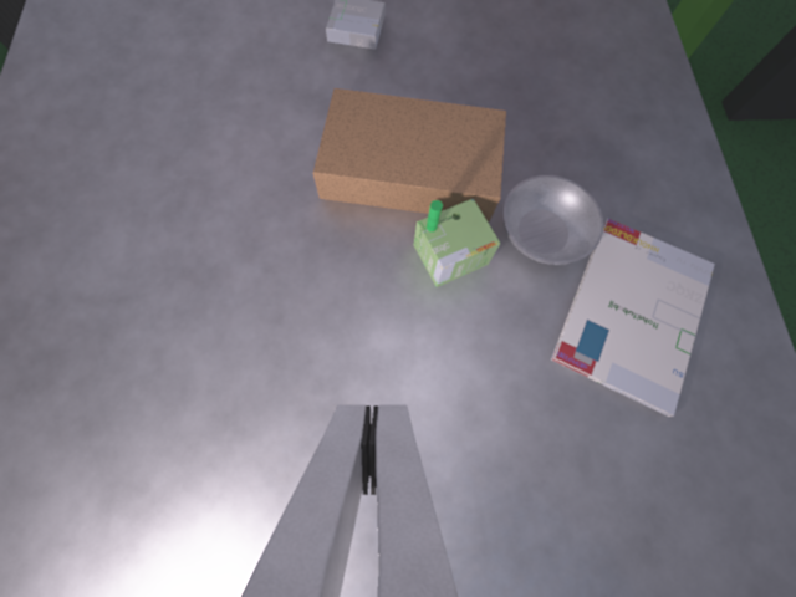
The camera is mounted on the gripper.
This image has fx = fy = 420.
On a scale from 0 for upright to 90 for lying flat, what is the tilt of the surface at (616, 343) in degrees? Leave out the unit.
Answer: 90
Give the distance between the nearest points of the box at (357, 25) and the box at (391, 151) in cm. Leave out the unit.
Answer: 13.1
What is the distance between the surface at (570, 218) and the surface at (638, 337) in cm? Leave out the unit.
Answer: 15.8
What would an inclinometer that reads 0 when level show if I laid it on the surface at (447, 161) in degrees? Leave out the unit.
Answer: 0
